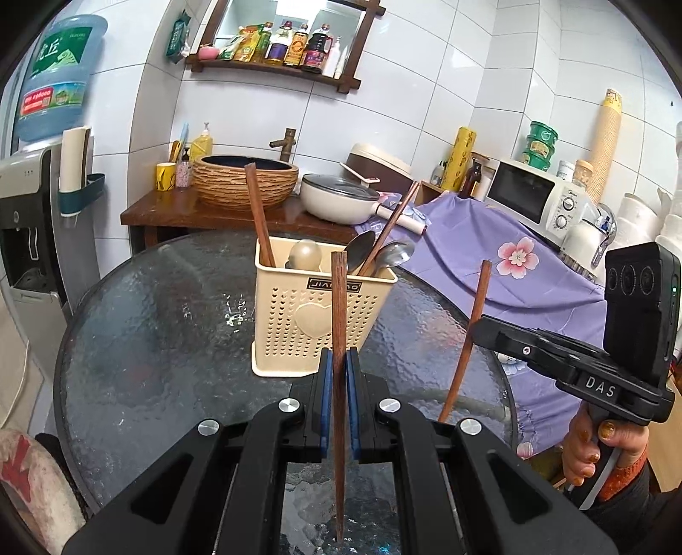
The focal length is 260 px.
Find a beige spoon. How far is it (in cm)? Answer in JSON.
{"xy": [304, 254], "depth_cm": 28.8}
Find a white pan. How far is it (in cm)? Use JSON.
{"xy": [341, 198], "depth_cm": 79.4}
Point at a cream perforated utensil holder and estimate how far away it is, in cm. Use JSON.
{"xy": [317, 316], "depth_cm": 26.7}
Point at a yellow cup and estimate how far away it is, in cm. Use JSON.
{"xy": [166, 176], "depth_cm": 78.9}
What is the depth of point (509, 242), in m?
0.80
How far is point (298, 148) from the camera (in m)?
1.06
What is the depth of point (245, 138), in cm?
96.4
